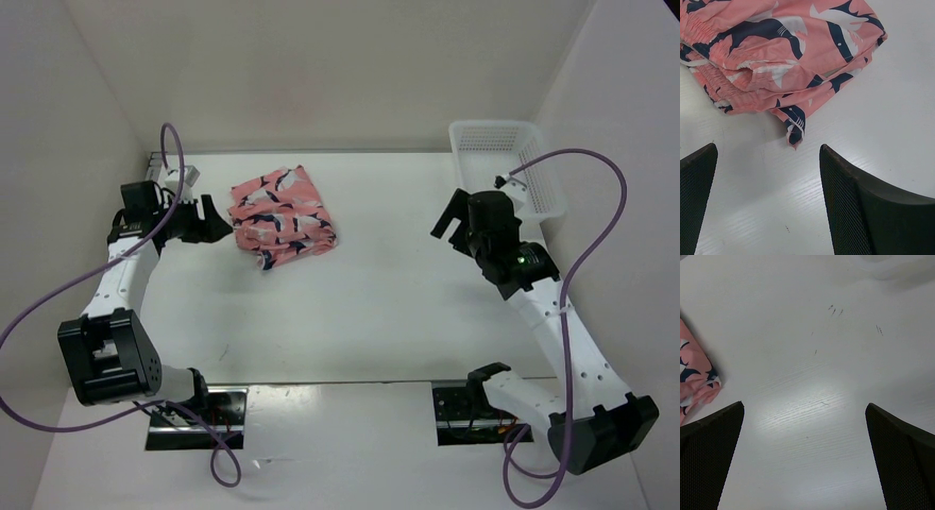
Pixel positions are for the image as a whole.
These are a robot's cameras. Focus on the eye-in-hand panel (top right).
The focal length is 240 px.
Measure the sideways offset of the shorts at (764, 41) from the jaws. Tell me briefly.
Should be 0.9 cm left.
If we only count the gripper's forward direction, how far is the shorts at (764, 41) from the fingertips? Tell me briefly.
About 16.7 cm.
